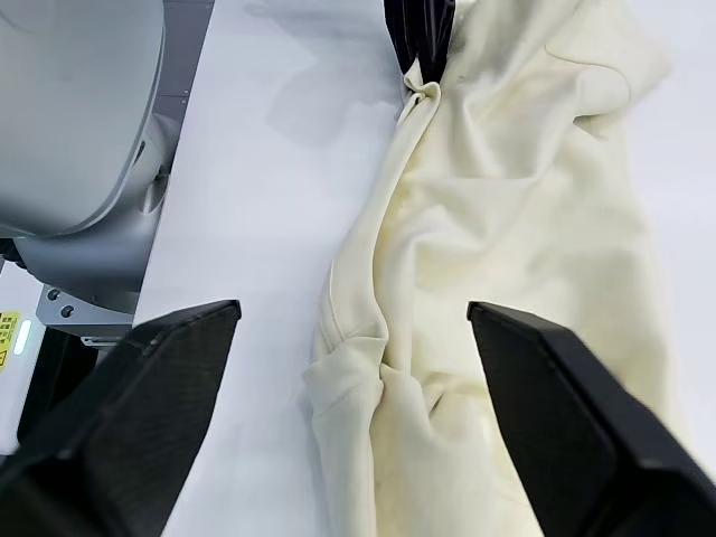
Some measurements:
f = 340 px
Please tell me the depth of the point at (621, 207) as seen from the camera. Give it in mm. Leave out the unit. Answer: 164
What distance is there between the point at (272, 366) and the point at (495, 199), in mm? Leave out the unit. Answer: 123
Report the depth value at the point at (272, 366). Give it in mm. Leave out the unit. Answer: 141
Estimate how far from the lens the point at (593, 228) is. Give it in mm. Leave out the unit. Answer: 162
